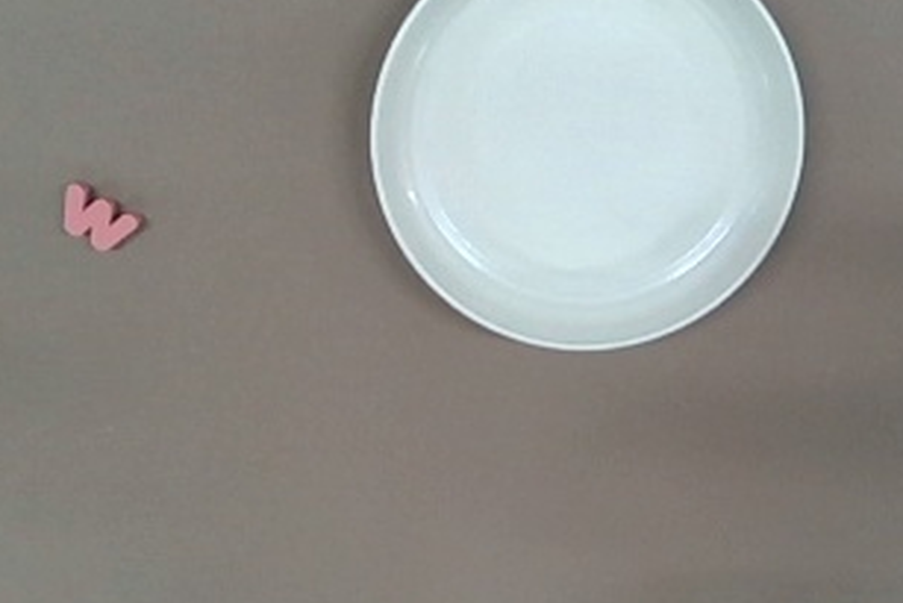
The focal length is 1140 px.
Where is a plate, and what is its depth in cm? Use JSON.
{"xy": [586, 101], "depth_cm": 53.5}
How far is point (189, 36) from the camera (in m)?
0.523
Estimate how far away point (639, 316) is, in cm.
55.9
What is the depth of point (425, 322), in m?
0.572
